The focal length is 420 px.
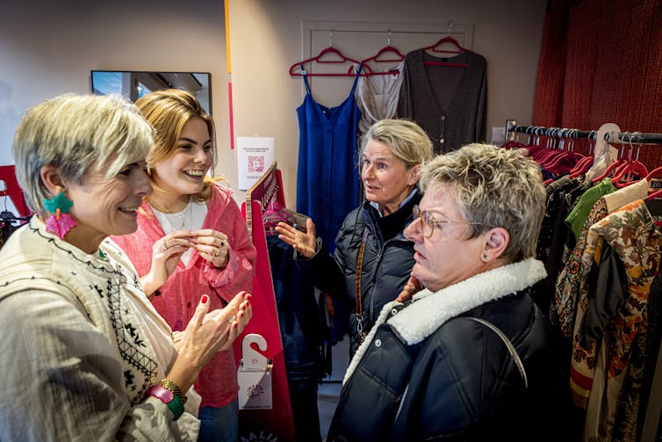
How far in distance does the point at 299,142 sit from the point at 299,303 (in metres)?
1.45

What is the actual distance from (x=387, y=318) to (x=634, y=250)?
97cm

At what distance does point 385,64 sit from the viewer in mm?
3117

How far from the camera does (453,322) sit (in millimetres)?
938

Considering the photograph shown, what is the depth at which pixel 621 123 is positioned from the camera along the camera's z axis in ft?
7.40

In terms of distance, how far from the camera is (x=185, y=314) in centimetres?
153

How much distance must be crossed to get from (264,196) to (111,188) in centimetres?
121

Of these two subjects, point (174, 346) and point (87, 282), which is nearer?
point (87, 282)

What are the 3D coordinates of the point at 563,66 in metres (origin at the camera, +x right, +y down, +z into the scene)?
(1.65, -1.10, 2.95)

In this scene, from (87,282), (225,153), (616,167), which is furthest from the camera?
(225,153)

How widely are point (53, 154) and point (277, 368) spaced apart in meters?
1.51

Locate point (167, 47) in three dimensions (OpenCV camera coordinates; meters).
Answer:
(-1.55, -1.64, 3.93)

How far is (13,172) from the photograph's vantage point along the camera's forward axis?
323cm

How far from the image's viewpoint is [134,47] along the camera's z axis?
392 centimetres

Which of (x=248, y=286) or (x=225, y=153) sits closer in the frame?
(x=248, y=286)

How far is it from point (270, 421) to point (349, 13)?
2762 mm

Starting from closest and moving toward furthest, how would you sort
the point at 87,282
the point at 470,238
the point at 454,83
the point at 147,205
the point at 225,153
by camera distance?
the point at 87,282, the point at 470,238, the point at 147,205, the point at 454,83, the point at 225,153

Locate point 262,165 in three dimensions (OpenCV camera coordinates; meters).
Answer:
(-0.54, -0.43, 3.23)

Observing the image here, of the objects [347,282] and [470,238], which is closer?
[470,238]

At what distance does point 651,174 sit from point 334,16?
90.5 inches

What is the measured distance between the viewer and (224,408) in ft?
5.44

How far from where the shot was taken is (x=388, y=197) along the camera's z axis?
1807mm

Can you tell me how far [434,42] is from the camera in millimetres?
3121
